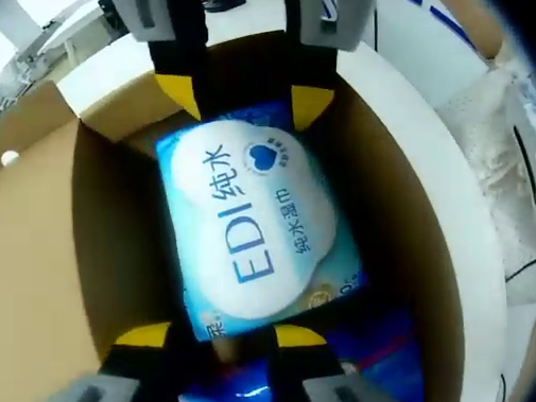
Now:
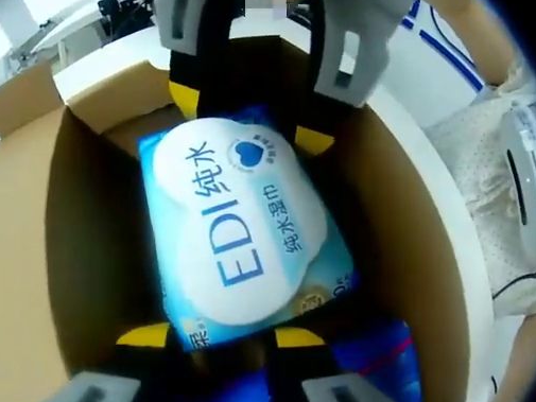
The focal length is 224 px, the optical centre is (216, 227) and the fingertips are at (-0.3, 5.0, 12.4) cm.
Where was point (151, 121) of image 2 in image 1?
[165, 125]
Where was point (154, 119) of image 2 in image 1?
[168, 123]
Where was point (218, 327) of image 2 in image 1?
[232, 320]
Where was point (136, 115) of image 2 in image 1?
[150, 122]
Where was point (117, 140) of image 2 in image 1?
[133, 145]
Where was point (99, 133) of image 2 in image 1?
[115, 141]
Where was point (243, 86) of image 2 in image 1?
[251, 84]
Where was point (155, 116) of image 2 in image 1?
[169, 121]
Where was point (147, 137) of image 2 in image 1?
[163, 138]
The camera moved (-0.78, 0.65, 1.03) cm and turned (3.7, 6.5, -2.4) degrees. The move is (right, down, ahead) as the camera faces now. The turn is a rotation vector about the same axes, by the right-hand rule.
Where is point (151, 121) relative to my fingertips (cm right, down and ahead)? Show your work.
In image 1: (165, 125)
Lens distortion: too large to triangulate
Estimated depth ≈ 14.0 cm
Right of the camera ≈ -4.6 cm
Down from the camera ≈ -7.5 cm
Offset = (right, down, depth) - fingertips = (-4.6, -7.5, 14.0) - (-0.3, 5.0, 12.4) = (-4.3, -12.5, 1.6) cm
Would the fingertips close on that exact spot? no
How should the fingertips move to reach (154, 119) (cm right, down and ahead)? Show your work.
In image 1: (168, 123)
Lens distortion: too large to triangulate
Estimated depth ≈ 14.0 cm
Right of the camera ≈ -4.4 cm
Down from the camera ≈ -7.7 cm
Offset = (right, down, depth) - fingertips = (-4.4, -7.7, 14.0) - (-0.3, 5.0, 12.4) = (-4.1, -12.7, 1.6) cm
Would the fingertips close on that exact spot? no
